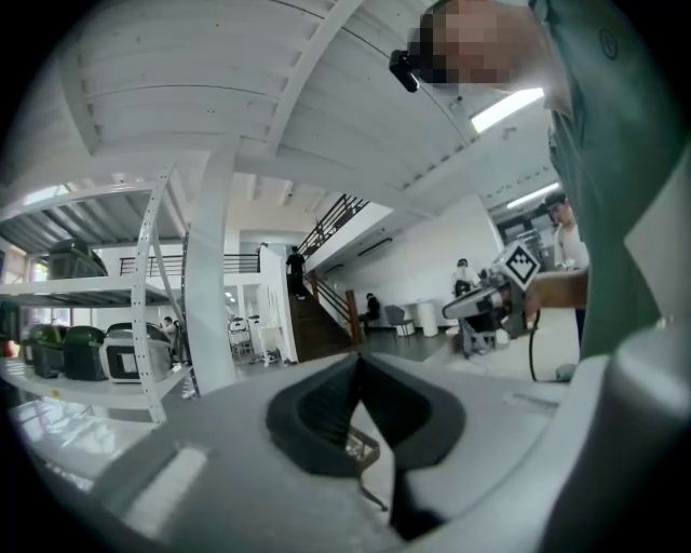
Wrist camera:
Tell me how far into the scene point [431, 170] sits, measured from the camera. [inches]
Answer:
78.9 in
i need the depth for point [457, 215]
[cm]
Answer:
286.0 cm
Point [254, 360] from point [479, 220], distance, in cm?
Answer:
558.6 cm
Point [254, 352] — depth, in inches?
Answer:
152.7 in
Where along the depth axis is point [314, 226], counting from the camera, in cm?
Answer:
796.0 cm
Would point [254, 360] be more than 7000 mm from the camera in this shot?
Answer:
no
